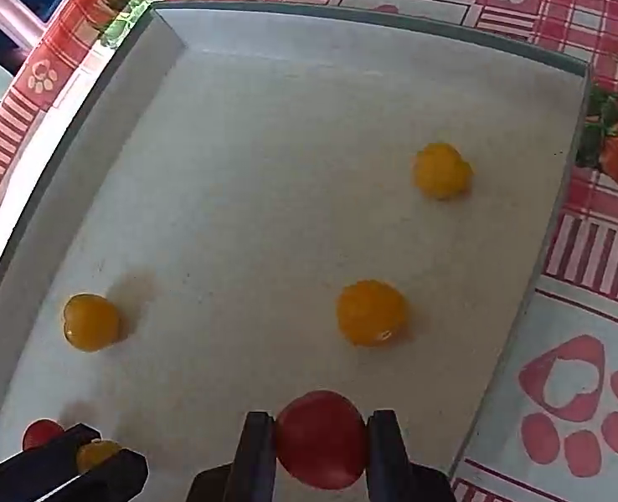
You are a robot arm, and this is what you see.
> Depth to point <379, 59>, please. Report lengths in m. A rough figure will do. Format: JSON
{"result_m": 0.20}
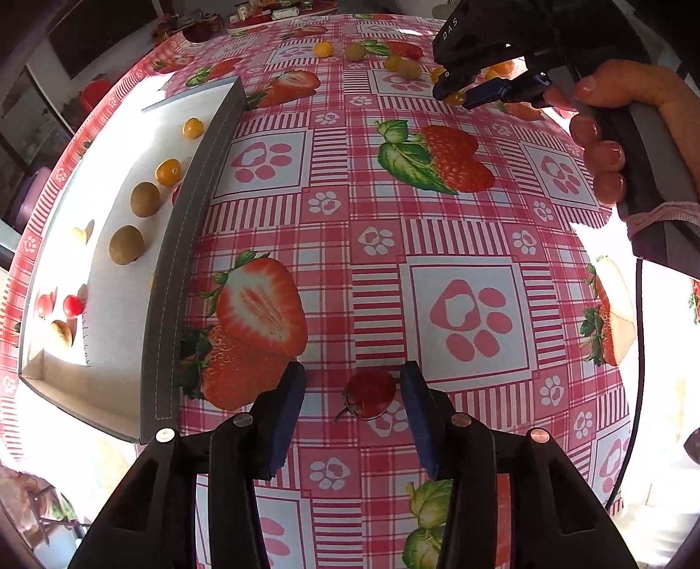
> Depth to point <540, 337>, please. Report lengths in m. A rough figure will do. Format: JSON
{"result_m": 0.13}
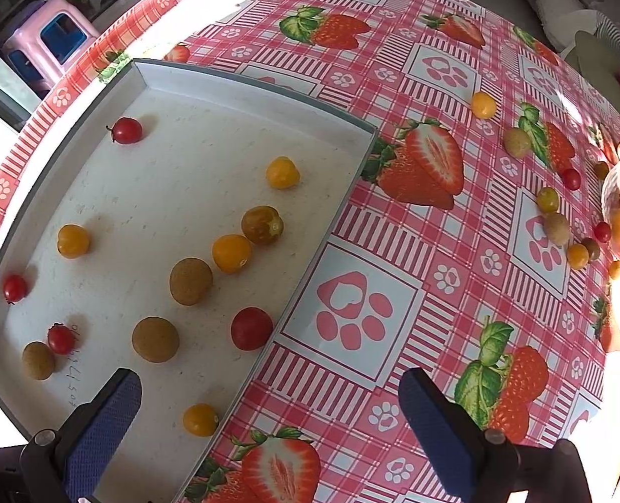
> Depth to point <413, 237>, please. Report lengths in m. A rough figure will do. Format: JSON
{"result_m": 0.19}
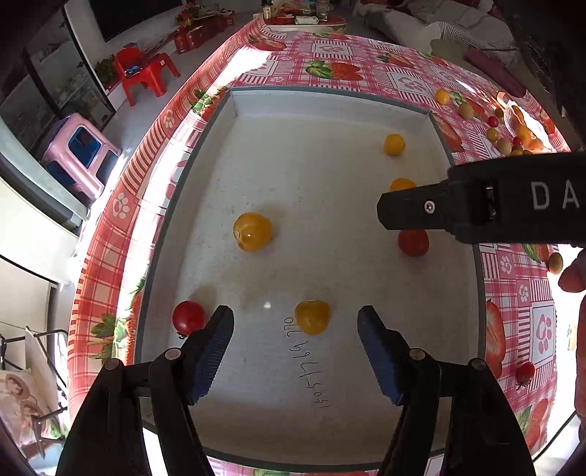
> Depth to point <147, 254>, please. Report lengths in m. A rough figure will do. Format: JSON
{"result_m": 0.14}
